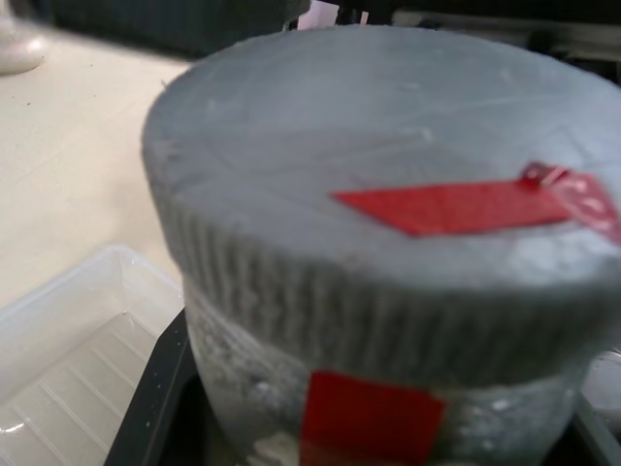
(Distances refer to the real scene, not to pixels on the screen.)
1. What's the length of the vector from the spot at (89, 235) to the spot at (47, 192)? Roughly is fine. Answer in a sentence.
The distance of the spot at (89, 235) from the spot at (47, 192) is about 0.08 m.
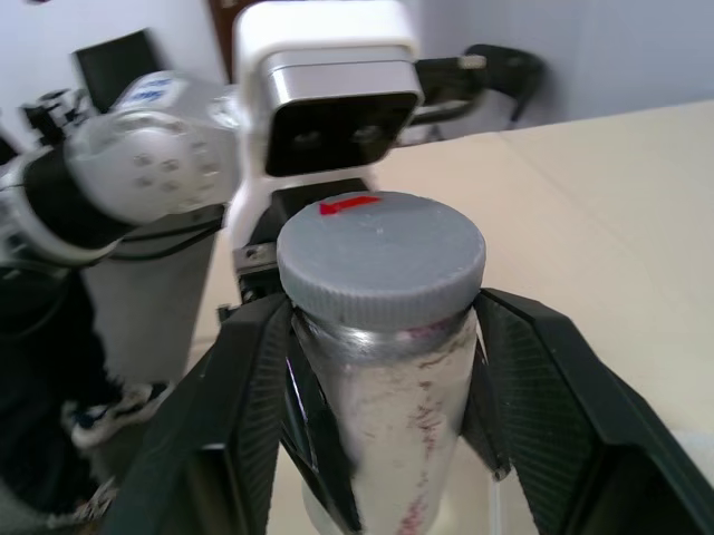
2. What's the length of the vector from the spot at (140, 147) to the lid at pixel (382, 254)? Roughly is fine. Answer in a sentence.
The distance of the spot at (140, 147) from the lid at pixel (382, 254) is about 0.15 m.
